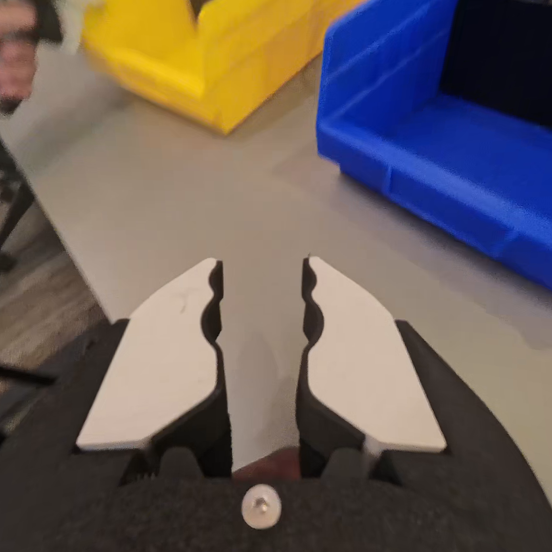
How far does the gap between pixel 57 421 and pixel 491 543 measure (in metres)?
0.079

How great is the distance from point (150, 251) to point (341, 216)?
6.10 inches

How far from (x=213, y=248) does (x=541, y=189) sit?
245 millimetres

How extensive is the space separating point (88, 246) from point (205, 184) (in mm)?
113

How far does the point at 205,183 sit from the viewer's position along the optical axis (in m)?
0.289

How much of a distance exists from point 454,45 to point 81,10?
0.345 m

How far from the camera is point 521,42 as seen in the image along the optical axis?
0.788 feet

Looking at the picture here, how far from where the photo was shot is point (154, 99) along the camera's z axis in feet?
1.140

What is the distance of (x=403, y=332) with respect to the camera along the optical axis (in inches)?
3.52

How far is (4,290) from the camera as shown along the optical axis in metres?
1.119

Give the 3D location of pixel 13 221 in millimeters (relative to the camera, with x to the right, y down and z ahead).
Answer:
(-938, -193, 1115)

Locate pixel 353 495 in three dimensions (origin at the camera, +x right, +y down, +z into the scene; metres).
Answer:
(0.012, 0.035, 0.050)

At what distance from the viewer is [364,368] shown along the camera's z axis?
0.078m

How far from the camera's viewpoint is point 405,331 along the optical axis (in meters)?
0.090

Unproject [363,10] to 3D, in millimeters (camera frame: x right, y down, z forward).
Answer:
(52, -160, 200)

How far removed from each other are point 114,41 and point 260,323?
0.373 metres

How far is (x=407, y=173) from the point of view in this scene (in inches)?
7.85

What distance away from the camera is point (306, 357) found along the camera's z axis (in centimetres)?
8.0
